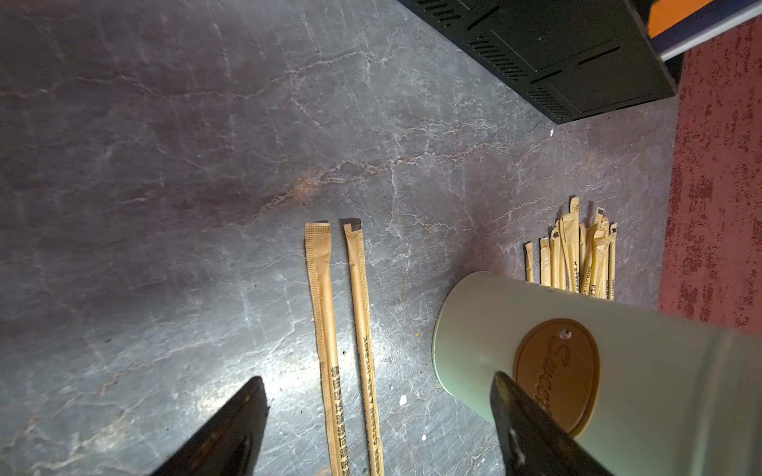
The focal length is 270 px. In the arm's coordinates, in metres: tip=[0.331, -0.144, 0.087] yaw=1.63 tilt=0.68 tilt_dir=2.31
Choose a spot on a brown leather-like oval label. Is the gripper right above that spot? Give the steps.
Brown leather-like oval label: at (557, 362)
Where the gripper would land: (311, 319)
Offset right in the picture ≈ 0.105 m
Offset up in the picture ≈ -0.015 m
Picture right, in the arm's axes = (cos(yaw), sin(yaw)) = (cos(1.63), sin(1.63)) = (-0.059, 0.998)
Picture up, in the arm's axes = (-sin(yaw), cos(yaw)) = (-0.998, -0.059)
Move = offset right · picture right + offset up · picture up = 0.105 · (-0.059, 0.998) + (-0.015) · (-0.998, -0.059) = (0.009, 0.106) m
Target = tip + move = (0.331, -0.144) + (0.009, 0.106) = (0.340, -0.038) m
Length of the move = √(0.009² + 0.106²) = 0.106 m
Lined up (within 0.02 m)? 0.106 ≥ 0.02, so no
